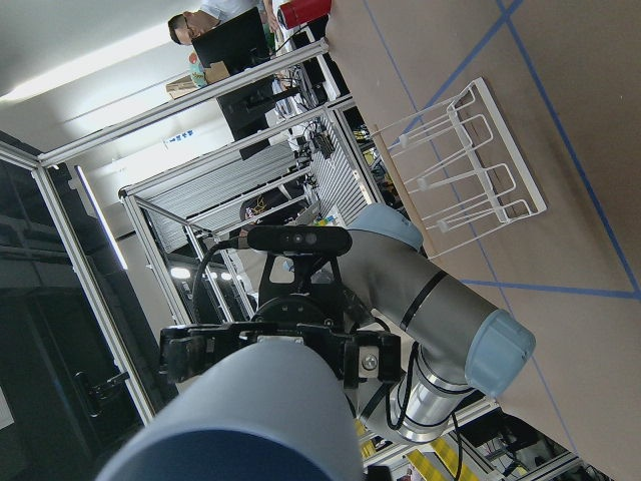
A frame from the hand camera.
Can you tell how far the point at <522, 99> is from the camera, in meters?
0.638 meters or so.
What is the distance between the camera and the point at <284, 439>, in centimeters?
About 12.3 centimeters from the camera.
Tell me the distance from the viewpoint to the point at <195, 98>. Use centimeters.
Roughly 134.1 centimeters from the viewpoint.
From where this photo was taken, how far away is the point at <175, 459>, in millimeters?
About 162 millimeters.
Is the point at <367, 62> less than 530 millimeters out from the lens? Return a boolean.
false
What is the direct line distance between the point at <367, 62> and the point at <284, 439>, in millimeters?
Best guess: 1143 millimeters.
